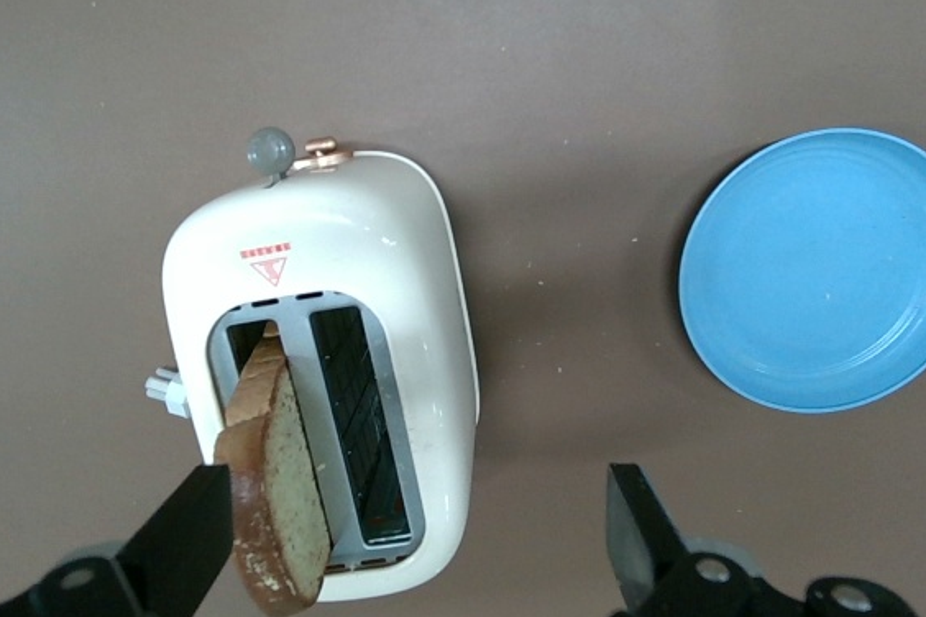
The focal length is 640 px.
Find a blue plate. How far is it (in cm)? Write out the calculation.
Pixel: (829, 269)
Edges: (829, 130), (829, 411)
Size in pixels = 411 − 130 = 281 px
Real size ≈ 19.8 cm
Depth = focal length × real size ÷ size in pixels = 640 × 19.8 ÷ 281 = 45.1 cm
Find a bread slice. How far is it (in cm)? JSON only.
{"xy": [283, 545], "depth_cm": 26.1}
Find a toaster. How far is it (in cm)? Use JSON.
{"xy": [330, 255], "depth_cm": 28.9}
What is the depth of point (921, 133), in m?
0.43
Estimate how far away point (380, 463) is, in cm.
36.2
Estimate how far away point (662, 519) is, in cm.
12.1
